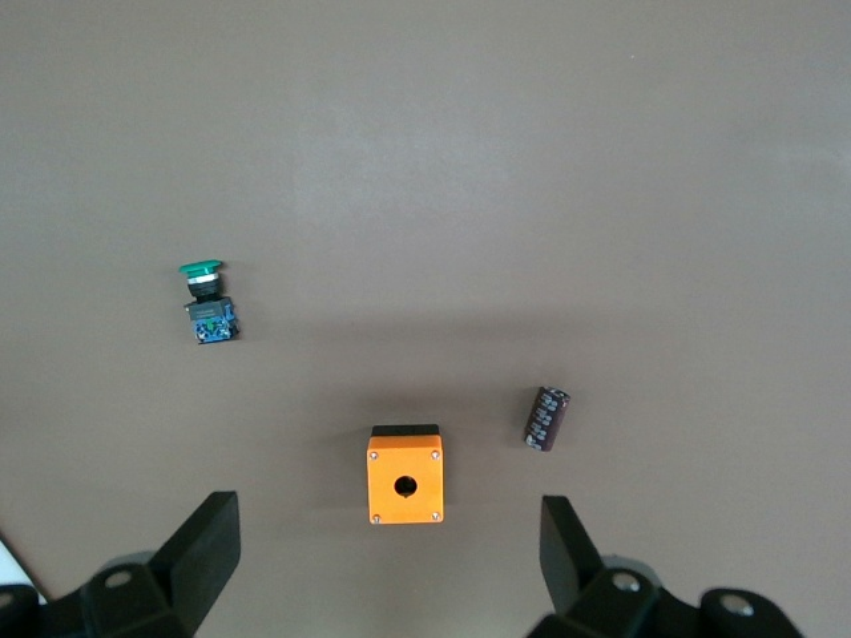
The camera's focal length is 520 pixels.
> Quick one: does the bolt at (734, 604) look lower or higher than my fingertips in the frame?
Lower.
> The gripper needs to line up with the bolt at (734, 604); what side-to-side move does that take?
Right by 0.068 meters.
